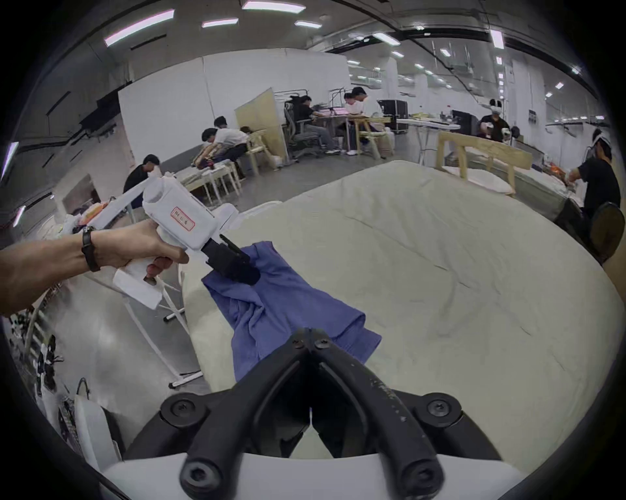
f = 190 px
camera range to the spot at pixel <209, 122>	3.06m
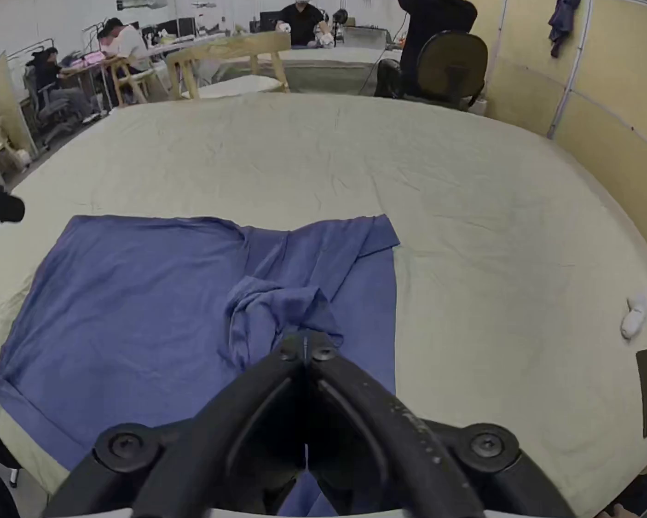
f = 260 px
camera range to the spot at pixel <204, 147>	0.52m
